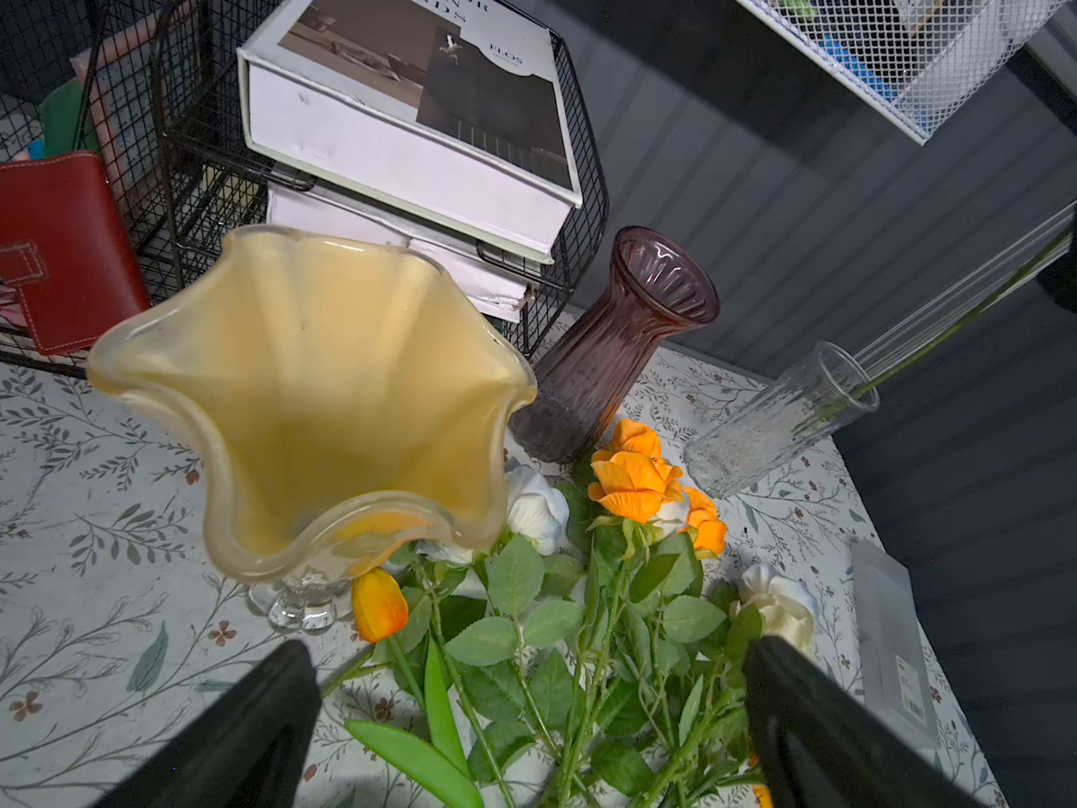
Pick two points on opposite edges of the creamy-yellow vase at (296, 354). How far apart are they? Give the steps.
Real size: about 12.8 cm
Edges: (222, 245), (423, 540)
Size in the image = sqrt((423 - 222)^2 + (540 - 245)^2) = 357 px
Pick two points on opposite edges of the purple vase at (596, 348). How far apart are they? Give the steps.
Real size: about 22.7 cm
Edges: (514, 435), (687, 254)
Size in the image = sqrt((687 - 514)^2 + (435 - 254)^2) = 250 px
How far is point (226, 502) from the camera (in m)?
0.127
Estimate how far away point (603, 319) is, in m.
0.372
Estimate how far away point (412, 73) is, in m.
0.257
